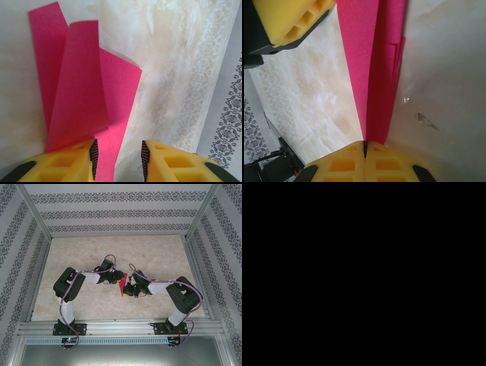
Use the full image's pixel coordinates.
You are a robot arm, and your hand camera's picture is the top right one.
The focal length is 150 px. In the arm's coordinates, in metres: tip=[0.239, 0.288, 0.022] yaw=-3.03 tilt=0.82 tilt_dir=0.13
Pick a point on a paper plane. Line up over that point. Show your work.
Paper plane: at (372, 56)
Going straight down, the gripper lands at: (379, 138)
Offset right in the image ≈ -0.002 m
Offset up in the image ≈ 0.057 m
Image right, in the arm's axes = (cos(yaw), sin(yaw)) = (cos(-3.03), sin(-3.03)) = (-0.994, -0.111)
Image up, in the arm's axes = (-sin(yaw), cos(yaw)) = (0.111, -0.994)
Move = offset right * image right + offset up * image up = -0.002 * (-0.994, -0.111) + 0.057 * (0.111, -0.994) = (0.008, -0.056) m
Goal = tip + move = (0.239, 0.288) + (0.008, -0.056) = (0.247, 0.232) m
Distance to move = sqrt(0.008^2 + (-0.056)^2) = 0.057 m
Lined up before moving (within 0.02 m)? 0.057 >= 0.02, so no
